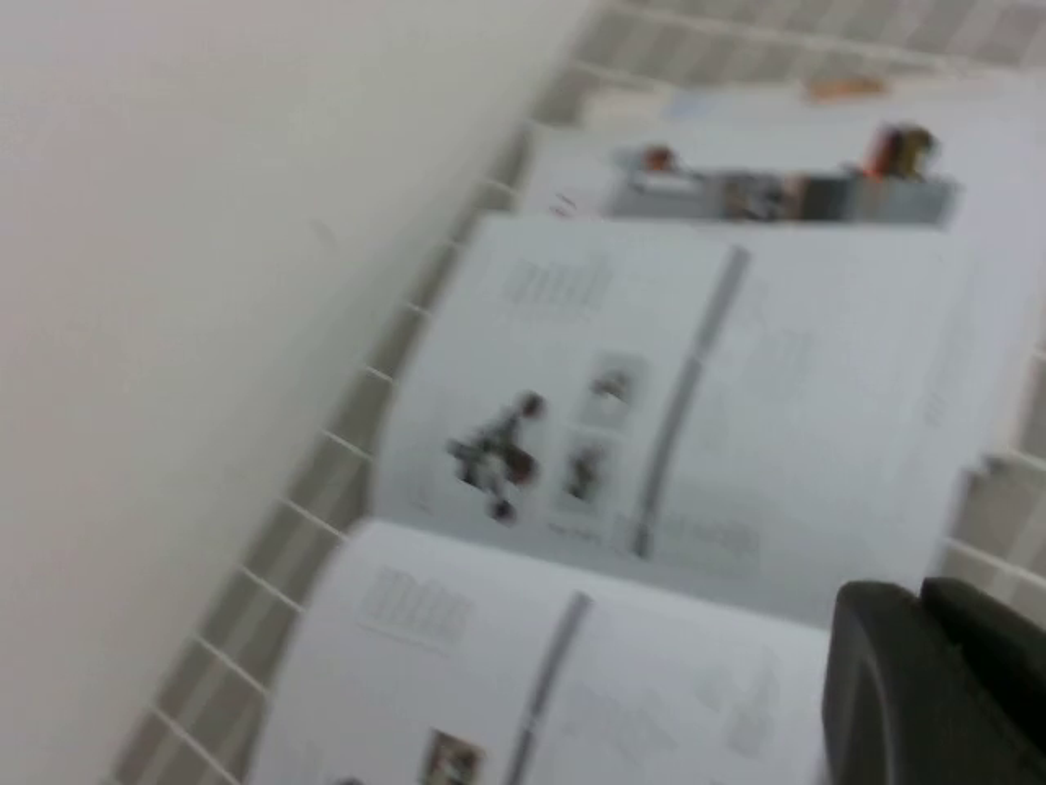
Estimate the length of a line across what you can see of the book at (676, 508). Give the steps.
True size ≈ 32.4 cm
Endpoints: (373, 499), (948, 517)
Apparent size = √((948 - 373)² + (517 - 499)²) = 575 px
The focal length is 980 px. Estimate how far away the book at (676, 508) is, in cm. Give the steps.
Depth = focal length · true size / apparent size = 980 · 32.4 / 575 = 55.2 cm
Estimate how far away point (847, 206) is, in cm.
55.2
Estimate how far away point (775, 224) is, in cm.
57.0
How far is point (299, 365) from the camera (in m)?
0.592
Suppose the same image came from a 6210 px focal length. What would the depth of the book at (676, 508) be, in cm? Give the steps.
Depth = focal length · true size / apparent size = 6210 · 32.4 / 575 = 349.9 cm
